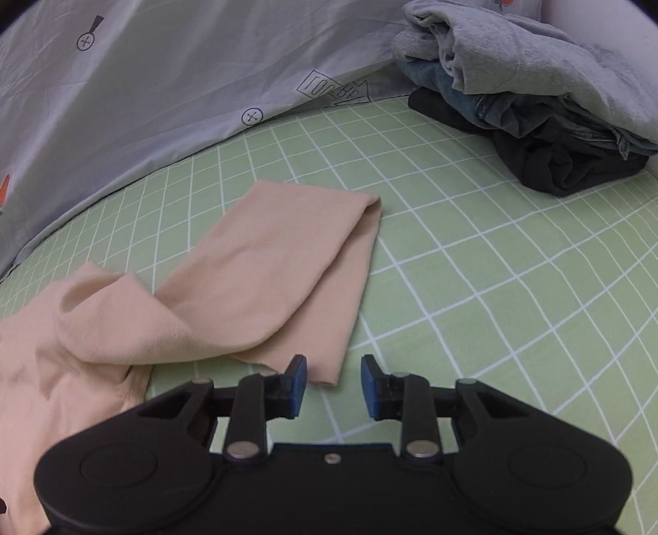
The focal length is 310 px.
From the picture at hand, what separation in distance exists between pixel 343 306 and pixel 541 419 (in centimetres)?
14.6

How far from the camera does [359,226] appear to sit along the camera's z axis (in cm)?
23.1

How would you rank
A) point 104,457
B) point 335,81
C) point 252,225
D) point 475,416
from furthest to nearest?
point 335,81
point 252,225
point 475,416
point 104,457

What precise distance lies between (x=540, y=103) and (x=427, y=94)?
0.506ft

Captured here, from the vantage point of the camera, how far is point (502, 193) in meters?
0.24

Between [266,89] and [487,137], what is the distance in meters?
0.29

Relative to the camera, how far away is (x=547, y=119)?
19.5 centimetres

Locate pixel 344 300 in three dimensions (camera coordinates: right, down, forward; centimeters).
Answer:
(0.5, 1.0, 19.7)

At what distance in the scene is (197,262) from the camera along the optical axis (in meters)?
0.23

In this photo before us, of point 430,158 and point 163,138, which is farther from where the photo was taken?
point 163,138

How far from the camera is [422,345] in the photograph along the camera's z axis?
17.3cm

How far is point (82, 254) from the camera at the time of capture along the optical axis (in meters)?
0.28

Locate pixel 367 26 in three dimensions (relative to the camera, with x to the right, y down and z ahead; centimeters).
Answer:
(4.2, -34.0, 29.3)

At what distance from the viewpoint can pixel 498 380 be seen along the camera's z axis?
0.15 metres

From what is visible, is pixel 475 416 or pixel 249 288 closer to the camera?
pixel 475 416

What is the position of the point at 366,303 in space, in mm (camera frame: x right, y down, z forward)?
(20, 12, 196)

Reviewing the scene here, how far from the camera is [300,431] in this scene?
15.3 centimetres

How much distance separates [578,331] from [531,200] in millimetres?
133

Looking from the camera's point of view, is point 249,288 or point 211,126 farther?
point 211,126

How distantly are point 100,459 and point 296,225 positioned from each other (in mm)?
214

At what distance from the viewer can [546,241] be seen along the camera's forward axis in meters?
0.20

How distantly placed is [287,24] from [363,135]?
187 mm

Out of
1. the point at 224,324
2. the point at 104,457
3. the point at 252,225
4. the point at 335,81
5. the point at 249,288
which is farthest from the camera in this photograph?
the point at 335,81
